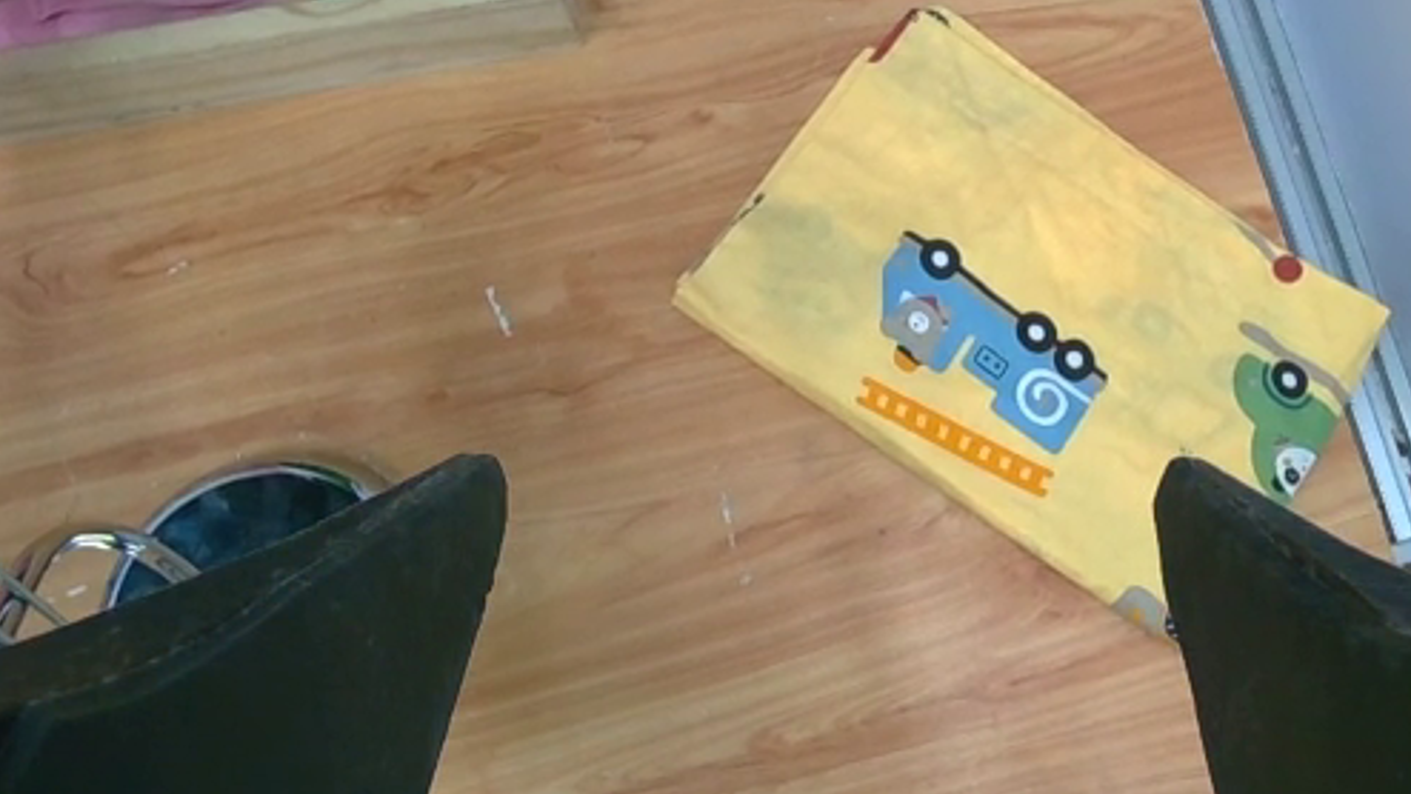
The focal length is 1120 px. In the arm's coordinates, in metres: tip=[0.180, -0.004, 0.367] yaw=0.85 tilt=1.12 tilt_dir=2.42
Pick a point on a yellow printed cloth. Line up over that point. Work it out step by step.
Yellow printed cloth: at (961, 264)
Spot straight below the gripper: (844, 587)
Offset right in the image ≈ 0.052 m
Offset up in the image ≈ 0.147 m
Image right, in the arm's axes = (cos(yaw), sin(yaw)) = (cos(0.85), sin(0.85)) = (0.660, 0.751)
Image up, in the arm's axes = (-sin(yaw), cos(yaw)) = (-0.751, 0.660)
Move = offset right × image right + offset up × image up = 0.052 × (0.660, 0.751) + 0.147 × (-0.751, 0.660) = (-0.076, 0.136) m
Target = tip + move = (0.180, -0.004) + (-0.076, 0.136) = (0.104, 0.132) m
Distance to move = √((-0.076)² + 0.136²) = 0.156 m
Lined up already (within 0.02 m)? 0.156 ≥ 0.02, so no
